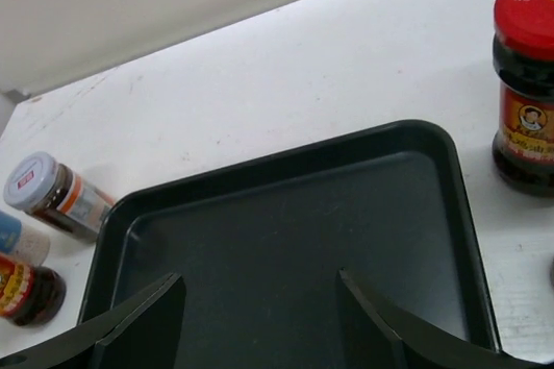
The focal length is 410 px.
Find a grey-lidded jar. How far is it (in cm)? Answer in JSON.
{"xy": [43, 187], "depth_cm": 38.1}
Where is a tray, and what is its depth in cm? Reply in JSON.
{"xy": [257, 234], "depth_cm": 36.4}
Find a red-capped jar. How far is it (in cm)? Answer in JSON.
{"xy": [549, 16], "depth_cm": 17.9}
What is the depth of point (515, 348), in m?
0.244
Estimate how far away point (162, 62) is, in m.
0.570
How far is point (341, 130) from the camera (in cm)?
37.6
